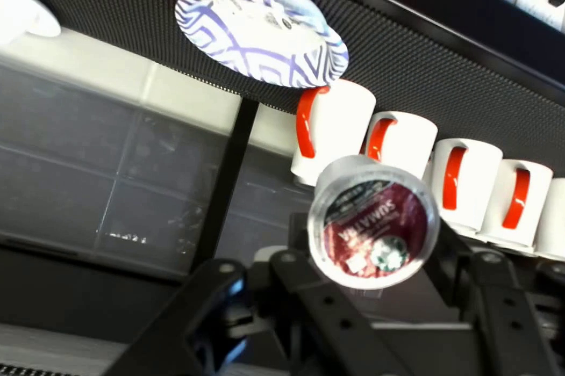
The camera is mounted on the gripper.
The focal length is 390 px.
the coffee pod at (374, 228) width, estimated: 1.9 in
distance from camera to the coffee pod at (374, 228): 5.6 in
